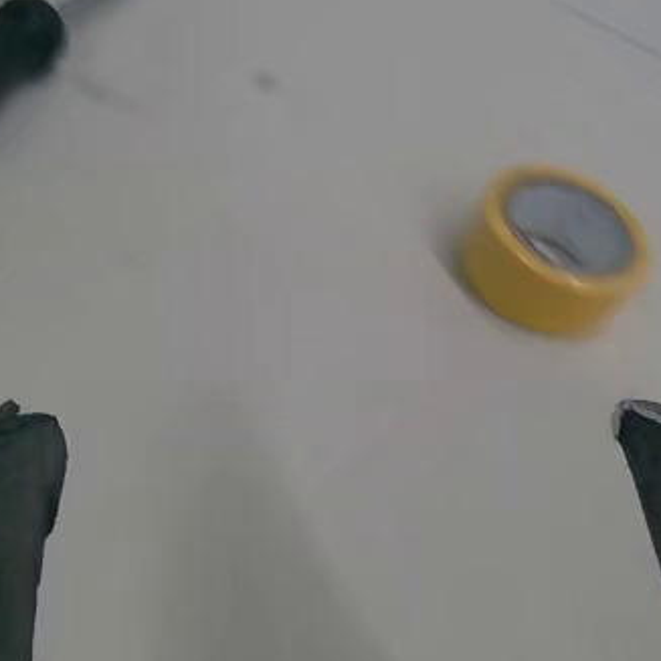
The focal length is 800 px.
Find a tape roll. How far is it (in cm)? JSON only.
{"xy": [554, 247], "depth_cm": 20.3}
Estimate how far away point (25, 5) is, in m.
0.21
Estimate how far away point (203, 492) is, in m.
0.14
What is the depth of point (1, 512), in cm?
7.9
